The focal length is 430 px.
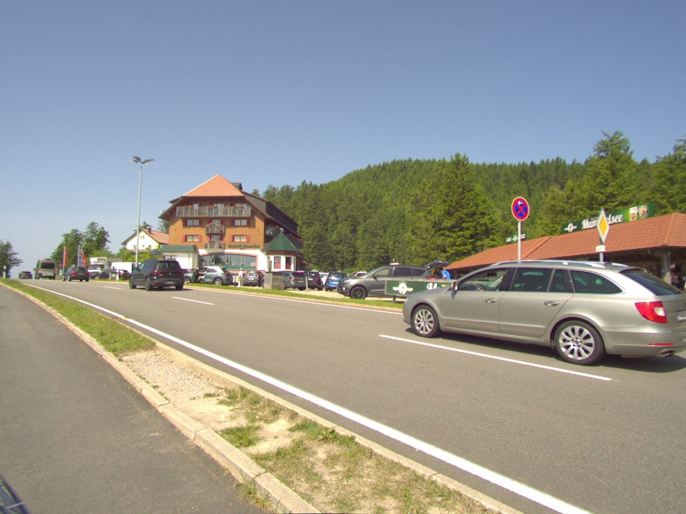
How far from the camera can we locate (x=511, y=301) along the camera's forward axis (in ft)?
23.0

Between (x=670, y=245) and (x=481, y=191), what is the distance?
160 ft

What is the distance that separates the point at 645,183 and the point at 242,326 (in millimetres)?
86463

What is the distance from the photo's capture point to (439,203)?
65965 mm

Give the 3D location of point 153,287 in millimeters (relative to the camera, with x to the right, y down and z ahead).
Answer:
(-9443, 1467, 20757)

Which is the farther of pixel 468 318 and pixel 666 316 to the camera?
pixel 468 318

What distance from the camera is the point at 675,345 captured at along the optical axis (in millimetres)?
5476

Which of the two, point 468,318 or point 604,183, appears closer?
point 468,318

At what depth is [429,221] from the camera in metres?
69.6

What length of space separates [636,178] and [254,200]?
5916cm

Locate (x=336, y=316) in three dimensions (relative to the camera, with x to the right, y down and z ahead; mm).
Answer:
(-190, 1590, 11808)

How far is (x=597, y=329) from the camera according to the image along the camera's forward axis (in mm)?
6108

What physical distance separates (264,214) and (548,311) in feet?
242

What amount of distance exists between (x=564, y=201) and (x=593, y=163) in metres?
7.21

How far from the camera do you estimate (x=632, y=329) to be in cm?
579

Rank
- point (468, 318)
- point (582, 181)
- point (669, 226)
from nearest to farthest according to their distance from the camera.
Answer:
point (468, 318), point (669, 226), point (582, 181)

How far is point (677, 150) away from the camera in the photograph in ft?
186

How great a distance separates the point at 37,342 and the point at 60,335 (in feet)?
2.74

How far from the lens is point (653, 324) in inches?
221

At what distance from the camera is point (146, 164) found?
37.3 meters

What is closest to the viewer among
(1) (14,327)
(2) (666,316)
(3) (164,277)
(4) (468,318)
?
(2) (666,316)

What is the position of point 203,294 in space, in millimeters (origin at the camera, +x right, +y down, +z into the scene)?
(-6903, 1795, 20844)

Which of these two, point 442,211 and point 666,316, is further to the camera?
point 442,211
